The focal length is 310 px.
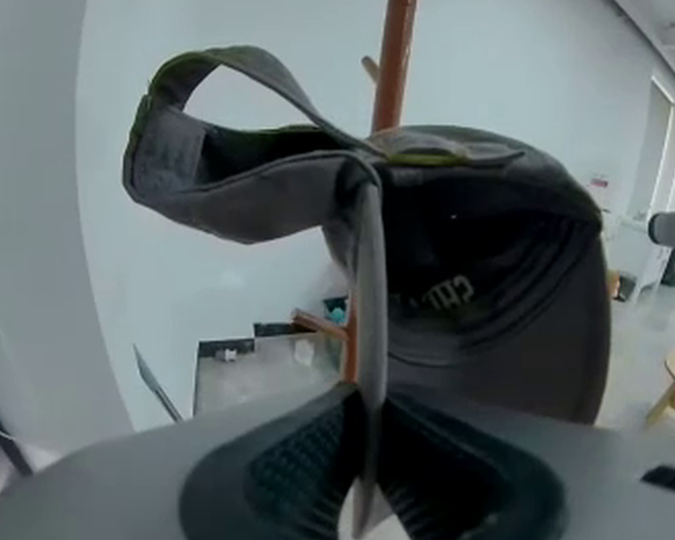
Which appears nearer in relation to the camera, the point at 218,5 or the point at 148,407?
the point at 148,407

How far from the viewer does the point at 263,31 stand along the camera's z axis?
1.011m

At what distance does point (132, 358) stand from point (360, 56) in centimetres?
136.9

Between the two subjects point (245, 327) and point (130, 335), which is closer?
point (130, 335)

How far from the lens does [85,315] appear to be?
32.9 centimetres

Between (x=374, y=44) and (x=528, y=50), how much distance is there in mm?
1047

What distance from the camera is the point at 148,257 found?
2.096 ft

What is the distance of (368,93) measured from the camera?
1269 mm

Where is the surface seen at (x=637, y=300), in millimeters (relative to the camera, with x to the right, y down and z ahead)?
(2983, 386, 2341)

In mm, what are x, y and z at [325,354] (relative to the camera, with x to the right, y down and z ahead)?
(-69, 459, 1670)

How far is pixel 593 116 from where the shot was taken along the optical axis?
69.57 inches

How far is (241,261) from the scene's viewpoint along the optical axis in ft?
4.760

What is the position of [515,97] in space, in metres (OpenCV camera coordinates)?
(1.062, -1.017, 1.504)

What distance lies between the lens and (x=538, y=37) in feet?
4.480

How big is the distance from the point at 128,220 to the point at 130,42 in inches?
11.15

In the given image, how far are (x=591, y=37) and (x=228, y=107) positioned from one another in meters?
2.543

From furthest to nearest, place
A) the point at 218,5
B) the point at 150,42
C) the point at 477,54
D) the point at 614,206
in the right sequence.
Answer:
1. the point at 614,206
2. the point at 477,54
3. the point at 218,5
4. the point at 150,42

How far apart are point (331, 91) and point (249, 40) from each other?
403 mm

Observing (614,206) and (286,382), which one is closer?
(286,382)

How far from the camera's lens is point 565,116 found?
5.507 ft

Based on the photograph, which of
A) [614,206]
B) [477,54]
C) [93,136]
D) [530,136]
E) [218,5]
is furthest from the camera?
[614,206]

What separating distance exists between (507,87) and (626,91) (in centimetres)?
165.5

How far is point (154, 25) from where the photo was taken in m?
0.434
